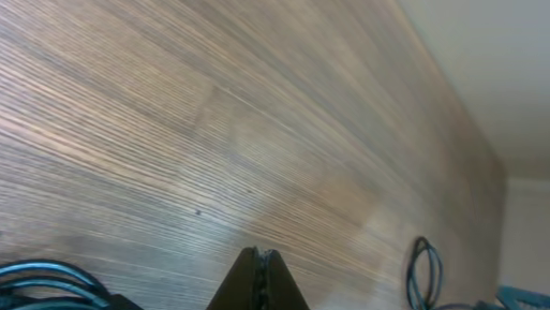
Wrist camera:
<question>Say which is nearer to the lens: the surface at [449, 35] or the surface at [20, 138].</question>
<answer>The surface at [20, 138].</answer>
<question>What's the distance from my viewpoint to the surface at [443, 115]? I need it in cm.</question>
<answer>Depth: 62.7 cm.</answer>
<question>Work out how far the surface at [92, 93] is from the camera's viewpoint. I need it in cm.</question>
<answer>Approximately 21.7 cm.</answer>
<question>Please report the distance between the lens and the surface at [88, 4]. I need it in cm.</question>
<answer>Roughly 21.4 cm from the viewpoint.</answer>
